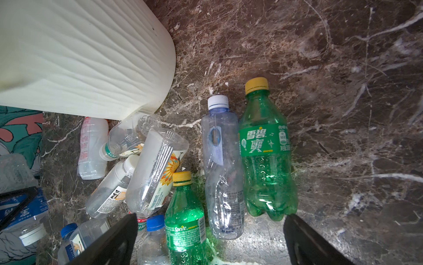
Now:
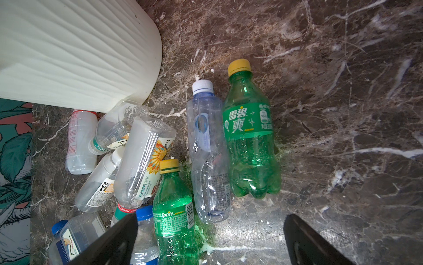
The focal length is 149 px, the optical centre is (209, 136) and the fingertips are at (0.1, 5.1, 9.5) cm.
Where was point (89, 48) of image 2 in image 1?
[109, 62]
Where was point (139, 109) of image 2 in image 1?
[152, 119]
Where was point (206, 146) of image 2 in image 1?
[218, 159]
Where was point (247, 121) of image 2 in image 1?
[266, 142]
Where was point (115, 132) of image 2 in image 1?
[127, 140]
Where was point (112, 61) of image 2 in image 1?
[130, 73]
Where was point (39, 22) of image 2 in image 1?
[64, 38]
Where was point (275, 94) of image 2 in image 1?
[291, 112]
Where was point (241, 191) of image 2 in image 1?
[256, 211]
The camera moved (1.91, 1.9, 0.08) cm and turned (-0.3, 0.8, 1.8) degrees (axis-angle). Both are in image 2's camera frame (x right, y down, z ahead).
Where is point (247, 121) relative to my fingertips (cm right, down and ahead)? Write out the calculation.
In image 1: (266, 142)
Lens distortion: small
Corrected for the turn = (266, 142) rotated by (0.3, -0.8, -1.8) degrees = (264, 139)
Disparity in y = 139 - 121 = 18 px
Pixels from centre = 139 - 136 = 3 px
Depth = (focal length * move down - pixels from centre * move ahead) / disparity = (149 * 1.9 - 3 * 0.08) / 18 = (283.1 - 0.24) / 18 = 282.86 / 18 = 15.7 cm
Right of the camera = (x - centre x) * depth / focal length = (247 - 209) * 15.7 / 149 = 4.0 cm
Down from the camera = (y - centre y) * depth / focal length = (121 - 136) * 15.7 / 149 = -1.6 cm
From the fingertips = (right, down, depth) - fingertips = (4.0, -1.6, 15.7) - (0.1, 5.1, 9.5) = (3.9, -6.7, 6.2) cm
Is that point where the fingertips would close? no
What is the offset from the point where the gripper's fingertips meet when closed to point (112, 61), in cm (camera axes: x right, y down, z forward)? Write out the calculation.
In image 1: (130, 73)
Lens distortion: small
Corrected for the turn = (130, 73) rotated by (0.3, -0.8, -1.8) degrees = (125, 74)
Disparity in x = 125 - 112 = 13 px
Pixels from centre = 125 - 209 = -84 px
Depth = (focal length * move right - pixels from centre * move ahead) / disparity = (149 * 1.91 - (-84) * 0.08) / 13 = (284.59 - (-6.72)) / 13 = 291.31 / 13 = 22.4 cm
Right of the camera: about -14.6 cm
Down from the camera: about -10.6 cm
From the fingertips = (right, down, depth) - fingertips = (-14.6, -10.6, 22.4) - (0.1, 5.1, 9.5) = (-14.7, -15.7, 12.9) cm
Is that point where the fingertips would close? no
